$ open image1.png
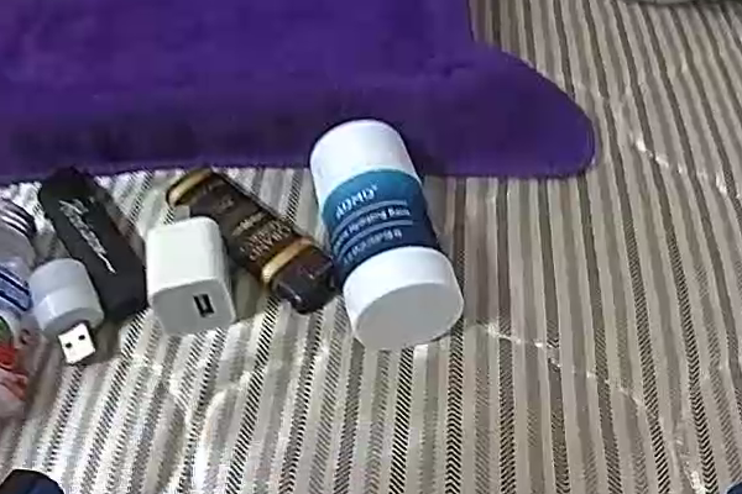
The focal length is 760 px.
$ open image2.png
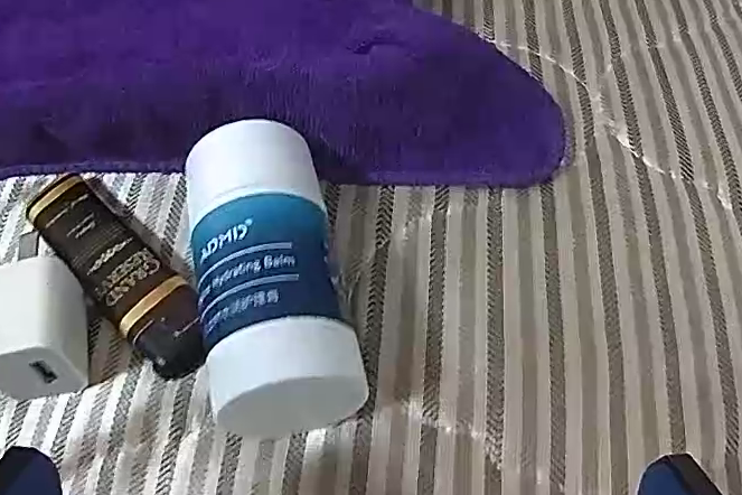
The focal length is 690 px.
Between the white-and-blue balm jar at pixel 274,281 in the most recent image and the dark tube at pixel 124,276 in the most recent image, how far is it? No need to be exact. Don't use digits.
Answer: Six centimetres.
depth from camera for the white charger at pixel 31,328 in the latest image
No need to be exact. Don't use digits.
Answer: Sixteen centimetres.
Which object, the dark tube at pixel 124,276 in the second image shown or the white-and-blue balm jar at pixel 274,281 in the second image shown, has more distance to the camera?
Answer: The dark tube.
